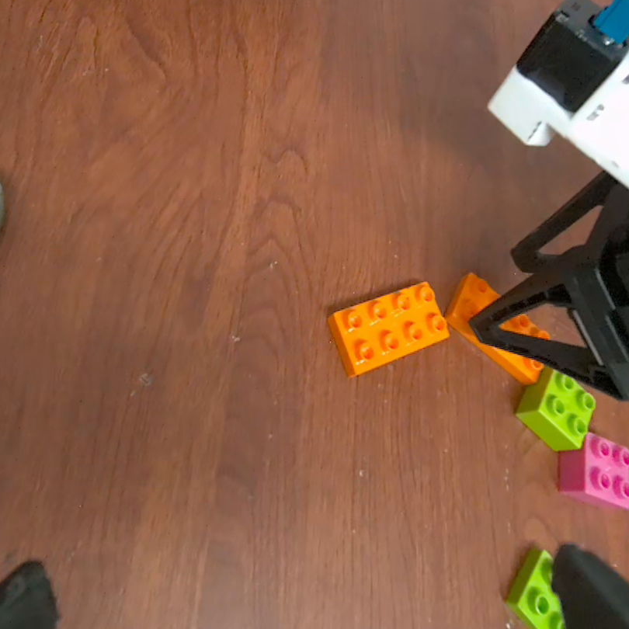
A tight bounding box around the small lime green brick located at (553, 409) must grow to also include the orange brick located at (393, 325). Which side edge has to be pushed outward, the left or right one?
left
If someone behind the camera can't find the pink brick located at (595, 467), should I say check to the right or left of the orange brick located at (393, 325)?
right
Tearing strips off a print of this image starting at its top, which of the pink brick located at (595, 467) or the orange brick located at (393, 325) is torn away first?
the orange brick
